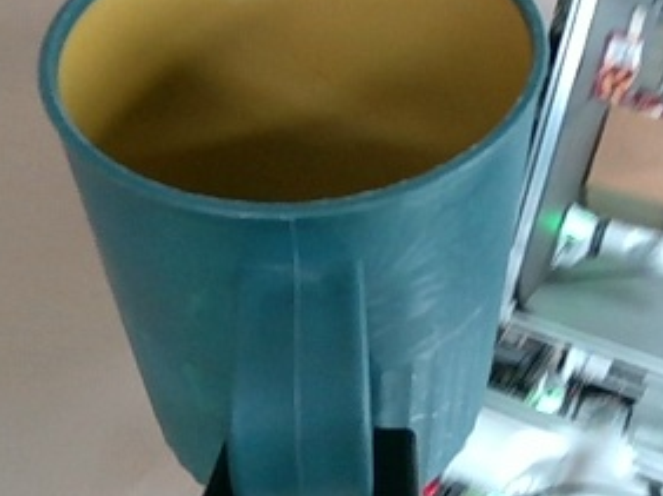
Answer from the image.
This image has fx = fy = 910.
**How far into the scene is pixel (262, 381), counting from the camera in cm? Tell me briefly.**
About 11.7 centimeters from the camera.

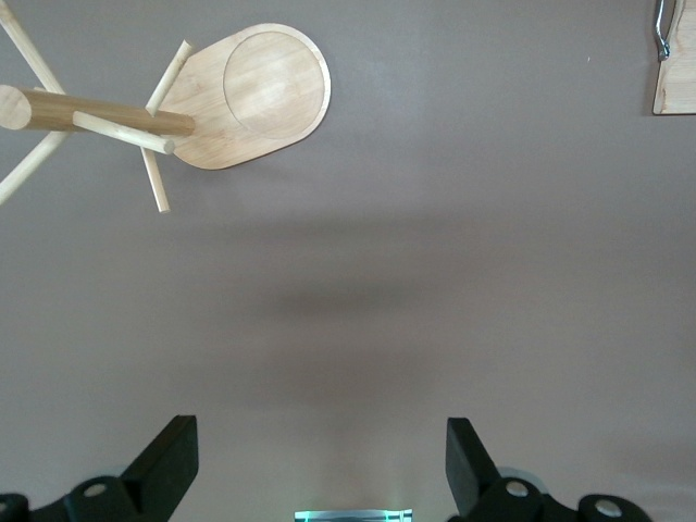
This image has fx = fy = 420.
**How far into the scene is pixel (476, 300), counting from the camera in cm? Tell me briefly.**
About 58.9 centimeters from the camera.

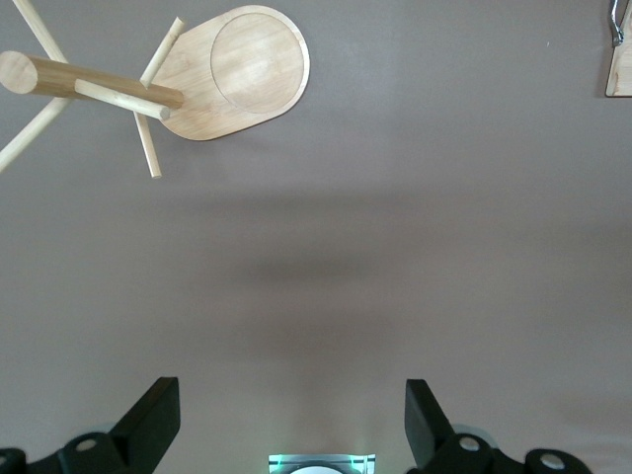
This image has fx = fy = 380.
**How far into the scene is pixel (330, 200), counting from the camera in cm? Tell me briefly.**
About 55.3 centimeters from the camera.

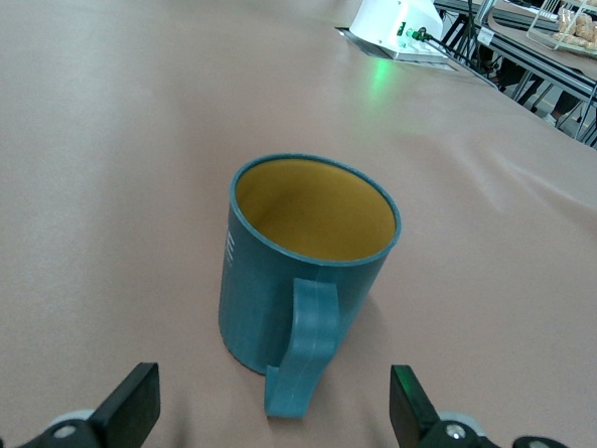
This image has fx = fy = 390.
**How far into the scene is pixel (331, 388), counting from the camera in cm? Tell me briefly.**
About 21.3 centimeters from the camera.

